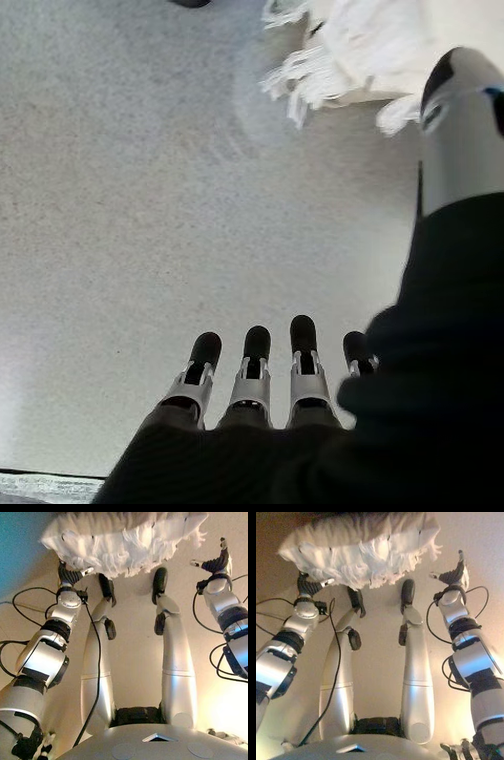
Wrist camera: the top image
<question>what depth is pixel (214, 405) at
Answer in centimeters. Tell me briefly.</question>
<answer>The distance between the lens and pixel (214, 405) is 56.3 cm.</answer>
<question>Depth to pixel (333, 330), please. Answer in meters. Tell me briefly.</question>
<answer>The range from the camera to pixel (333, 330) is 0.504 m.</answer>
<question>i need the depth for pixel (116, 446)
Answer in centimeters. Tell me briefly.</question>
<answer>Pixel (116, 446) appears at a camera distance of 58.2 cm.</answer>
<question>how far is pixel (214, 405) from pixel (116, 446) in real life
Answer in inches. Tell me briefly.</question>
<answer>From pixel (116, 446) to pixel (214, 405) it is 7.4 in.</answer>
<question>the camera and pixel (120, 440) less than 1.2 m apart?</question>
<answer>yes</answer>
